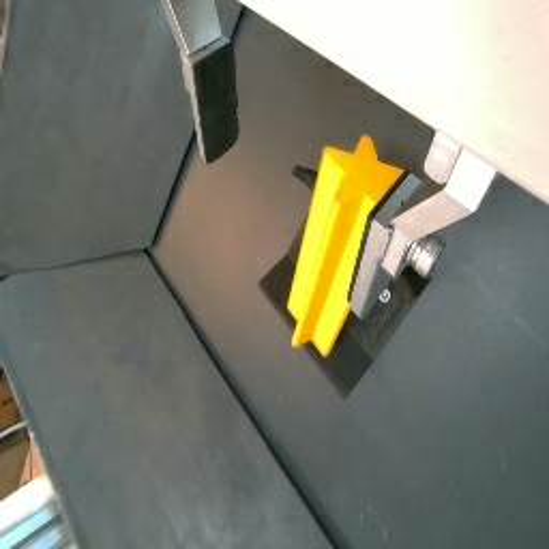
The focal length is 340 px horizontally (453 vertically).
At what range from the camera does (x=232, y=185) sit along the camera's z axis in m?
0.397

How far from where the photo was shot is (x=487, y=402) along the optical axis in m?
0.277

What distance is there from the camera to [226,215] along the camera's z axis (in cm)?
40.5

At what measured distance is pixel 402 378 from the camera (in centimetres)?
31.2

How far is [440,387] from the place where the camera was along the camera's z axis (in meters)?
0.295

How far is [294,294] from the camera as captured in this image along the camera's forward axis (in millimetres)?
310

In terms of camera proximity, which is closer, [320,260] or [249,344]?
[320,260]

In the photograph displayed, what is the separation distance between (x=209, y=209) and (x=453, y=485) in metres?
0.337

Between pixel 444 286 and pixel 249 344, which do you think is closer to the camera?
pixel 444 286

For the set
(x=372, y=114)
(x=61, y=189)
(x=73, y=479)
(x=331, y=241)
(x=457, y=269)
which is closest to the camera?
(x=331, y=241)

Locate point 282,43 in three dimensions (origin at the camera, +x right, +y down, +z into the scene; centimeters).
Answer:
(1.4, -18.1, 34.8)

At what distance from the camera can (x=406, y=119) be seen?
0.957ft

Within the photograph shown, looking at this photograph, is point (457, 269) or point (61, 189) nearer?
point (457, 269)

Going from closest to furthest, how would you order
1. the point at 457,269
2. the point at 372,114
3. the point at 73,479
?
the point at 457,269 < the point at 372,114 < the point at 73,479

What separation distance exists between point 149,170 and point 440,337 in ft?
1.189

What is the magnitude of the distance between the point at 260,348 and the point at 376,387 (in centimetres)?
13.5

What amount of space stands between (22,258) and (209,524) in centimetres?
37.4

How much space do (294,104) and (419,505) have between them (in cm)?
31.9

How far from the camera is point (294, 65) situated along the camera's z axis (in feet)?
1.123

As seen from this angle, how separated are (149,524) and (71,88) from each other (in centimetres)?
38.0

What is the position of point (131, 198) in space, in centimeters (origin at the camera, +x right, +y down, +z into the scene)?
(-18.1, -7.6, 44.3)

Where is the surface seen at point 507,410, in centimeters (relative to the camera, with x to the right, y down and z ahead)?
(19.5, 8.3, 27.0)

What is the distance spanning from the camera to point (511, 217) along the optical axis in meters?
0.258
